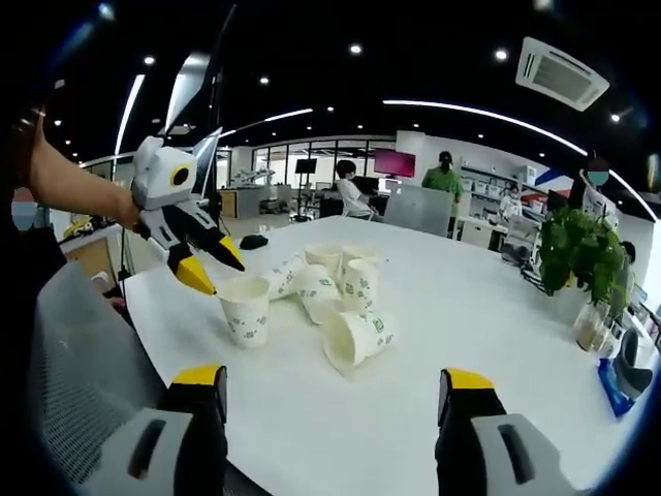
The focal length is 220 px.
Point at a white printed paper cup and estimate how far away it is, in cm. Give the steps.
Location: (281, 276)
Opposite edges: (279, 265), (293, 291)
Apparent span = sqrt((293 - 279)**2 + (291 - 265)**2) = 30 px
True span ~ 5.3 cm
Depth = focal length * true span / apparent span = 220 * 5.3 / 30 = 38.9 cm
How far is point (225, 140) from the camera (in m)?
4.86
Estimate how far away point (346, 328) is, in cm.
24.5
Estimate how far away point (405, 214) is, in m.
1.37
